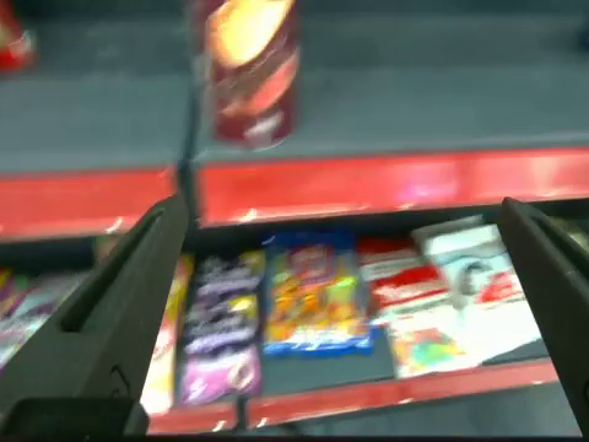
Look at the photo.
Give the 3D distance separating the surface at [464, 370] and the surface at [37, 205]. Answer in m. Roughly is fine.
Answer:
Approximately 0.59 m.
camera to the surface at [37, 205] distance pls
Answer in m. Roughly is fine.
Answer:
The surface at [37, 205] sits about 0.28 m away.
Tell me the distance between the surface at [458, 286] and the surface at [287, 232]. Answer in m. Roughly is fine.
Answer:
That's roughly 0.31 m.
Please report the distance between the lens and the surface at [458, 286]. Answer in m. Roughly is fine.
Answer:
0.66 m or so.
